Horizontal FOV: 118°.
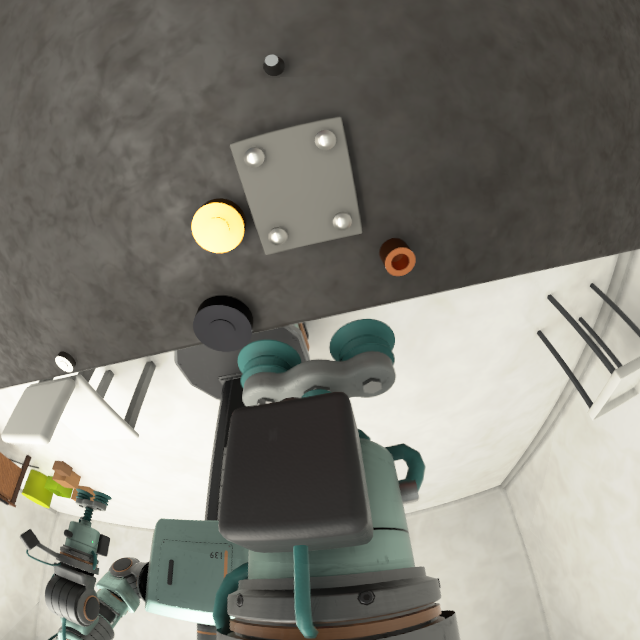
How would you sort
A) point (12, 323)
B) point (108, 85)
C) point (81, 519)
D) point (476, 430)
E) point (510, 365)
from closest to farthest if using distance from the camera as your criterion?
1. point (108, 85)
2. point (81, 519)
3. point (12, 323)
4. point (510, 365)
5. point (476, 430)

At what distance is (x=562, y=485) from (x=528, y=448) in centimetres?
70.0

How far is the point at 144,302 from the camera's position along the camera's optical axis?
40.9 centimetres

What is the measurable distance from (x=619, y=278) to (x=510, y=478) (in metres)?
3.215

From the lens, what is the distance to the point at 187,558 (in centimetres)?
52.4

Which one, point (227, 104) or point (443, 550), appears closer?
point (227, 104)

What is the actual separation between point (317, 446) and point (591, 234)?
23.74 inches

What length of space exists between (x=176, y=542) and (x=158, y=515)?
415.1 cm

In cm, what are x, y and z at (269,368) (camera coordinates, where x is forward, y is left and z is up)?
(13.8, 2.3, -2.2)

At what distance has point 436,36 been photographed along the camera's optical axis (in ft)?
0.729

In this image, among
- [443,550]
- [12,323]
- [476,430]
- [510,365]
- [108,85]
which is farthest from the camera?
[443,550]

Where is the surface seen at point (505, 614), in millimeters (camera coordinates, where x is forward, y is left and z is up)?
(2153, -2380, -3778)

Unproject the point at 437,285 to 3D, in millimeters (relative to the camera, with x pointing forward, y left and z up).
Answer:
(433, -173, 51)

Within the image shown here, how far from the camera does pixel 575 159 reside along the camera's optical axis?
0.305 meters

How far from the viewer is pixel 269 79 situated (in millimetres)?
253

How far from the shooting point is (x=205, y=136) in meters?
0.284

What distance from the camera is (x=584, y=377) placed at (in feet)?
6.159

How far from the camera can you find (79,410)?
1052 mm

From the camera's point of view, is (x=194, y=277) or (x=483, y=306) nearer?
(x=194, y=277)

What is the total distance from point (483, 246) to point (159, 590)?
95.4 centimetres

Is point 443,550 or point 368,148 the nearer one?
point 368,148

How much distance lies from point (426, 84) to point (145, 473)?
10.985ft

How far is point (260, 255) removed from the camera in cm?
38.3
